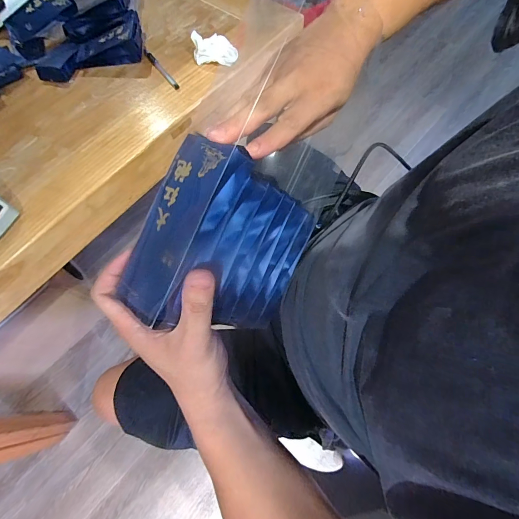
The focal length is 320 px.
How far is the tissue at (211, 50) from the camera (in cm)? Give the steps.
Edges: (193, 52), (237, 52)
Physical span across the view ≈ 8.4 cm
Apparent span = 237 - 193 = 44 px
Depth = focal length · physical span / apparent span = 320 · 8.4 / 44 = 61.1 cm
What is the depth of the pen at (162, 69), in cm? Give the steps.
Edges: (144, 51), (178, 90)
Physical span across the view ≈ 10.0 cm
Apparent span = √((178 - 144)² + (90 - 51)²) = 52 px
Depth = focal length · physical span / apparent span = 320 · 10.0 / 52 = 61.5 cm
